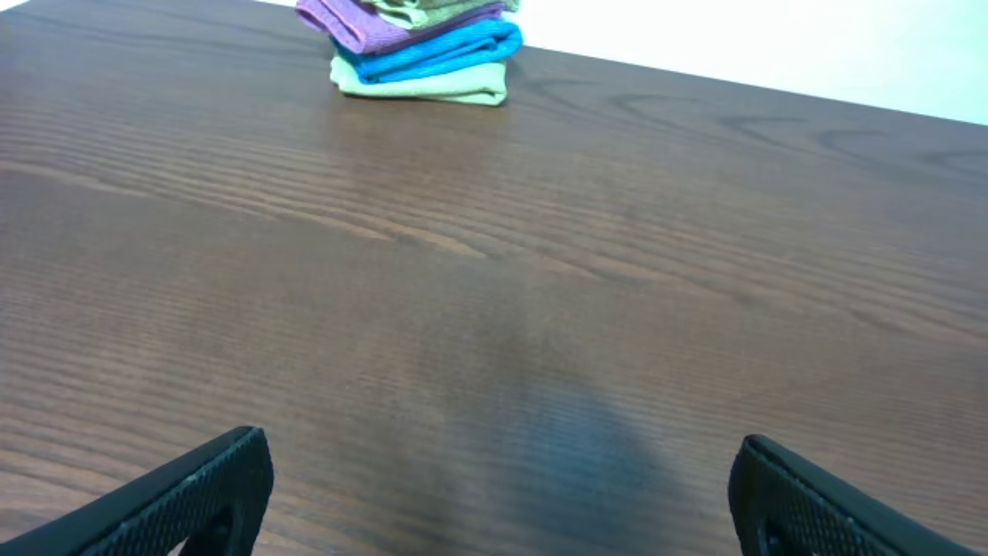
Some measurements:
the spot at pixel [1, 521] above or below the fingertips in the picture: below
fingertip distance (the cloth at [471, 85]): 40.5cm
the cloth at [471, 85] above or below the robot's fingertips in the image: above
